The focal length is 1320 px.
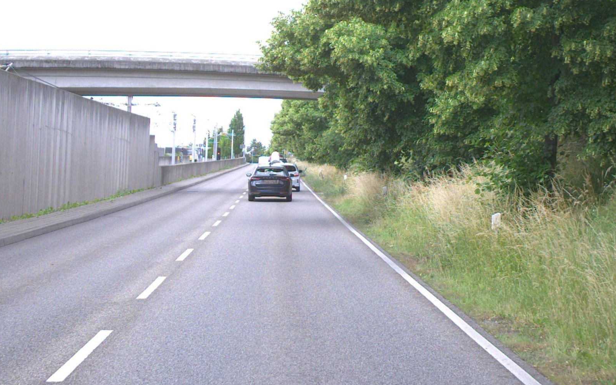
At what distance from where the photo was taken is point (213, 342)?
460 inches

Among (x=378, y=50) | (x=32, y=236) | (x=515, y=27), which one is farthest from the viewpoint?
(x=378, y=50)

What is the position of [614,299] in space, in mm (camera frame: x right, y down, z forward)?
(2939, 1012, 12694)

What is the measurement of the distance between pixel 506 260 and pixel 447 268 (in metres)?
3.55

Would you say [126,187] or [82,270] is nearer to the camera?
[82,270]

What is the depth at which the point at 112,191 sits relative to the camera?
45.5 meters

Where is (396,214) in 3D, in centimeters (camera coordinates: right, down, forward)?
(227, 56, 3413)

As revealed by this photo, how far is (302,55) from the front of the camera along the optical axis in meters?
34.3

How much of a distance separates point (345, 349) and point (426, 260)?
10.6 meters

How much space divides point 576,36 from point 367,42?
497 inches

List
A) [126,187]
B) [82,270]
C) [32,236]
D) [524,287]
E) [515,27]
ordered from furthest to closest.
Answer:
[126,187], [32,236], [515,27], [82,270], [524,287]

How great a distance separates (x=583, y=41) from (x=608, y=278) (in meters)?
6.80

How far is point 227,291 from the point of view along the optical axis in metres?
16.4

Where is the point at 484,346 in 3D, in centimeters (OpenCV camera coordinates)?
(155, 134, 1157)

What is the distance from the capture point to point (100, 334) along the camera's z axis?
12.1 meters

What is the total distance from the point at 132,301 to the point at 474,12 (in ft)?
24.8

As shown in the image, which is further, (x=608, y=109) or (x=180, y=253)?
(x=180, y=253)

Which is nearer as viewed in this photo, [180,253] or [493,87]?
[493,87]

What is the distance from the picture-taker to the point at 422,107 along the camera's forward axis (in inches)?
1327

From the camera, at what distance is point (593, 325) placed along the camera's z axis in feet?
40.7

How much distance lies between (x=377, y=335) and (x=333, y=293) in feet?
13.7

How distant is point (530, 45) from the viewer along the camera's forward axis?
22.9 metres

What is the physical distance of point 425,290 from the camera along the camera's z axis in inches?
654
